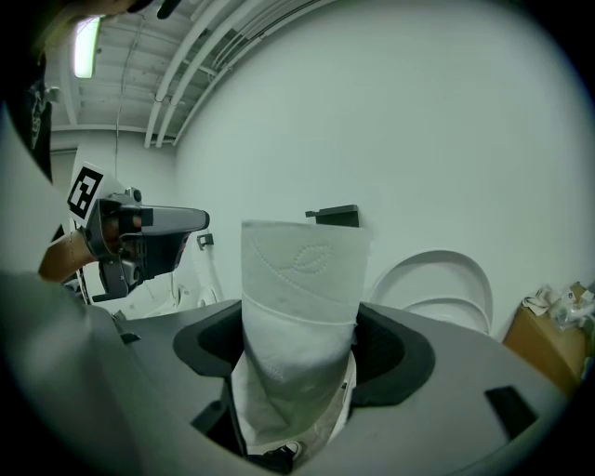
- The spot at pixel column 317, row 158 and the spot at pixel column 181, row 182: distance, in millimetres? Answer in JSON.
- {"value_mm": 1823}
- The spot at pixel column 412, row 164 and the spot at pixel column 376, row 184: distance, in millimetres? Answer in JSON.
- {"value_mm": 141}
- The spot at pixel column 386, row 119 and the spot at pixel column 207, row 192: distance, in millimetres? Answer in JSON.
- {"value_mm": 1270}
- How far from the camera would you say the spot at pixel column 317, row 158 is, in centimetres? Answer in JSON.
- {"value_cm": 53.5}
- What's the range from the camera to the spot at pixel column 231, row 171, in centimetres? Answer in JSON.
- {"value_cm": 83.8}
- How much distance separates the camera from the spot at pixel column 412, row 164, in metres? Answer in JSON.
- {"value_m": 0.359}
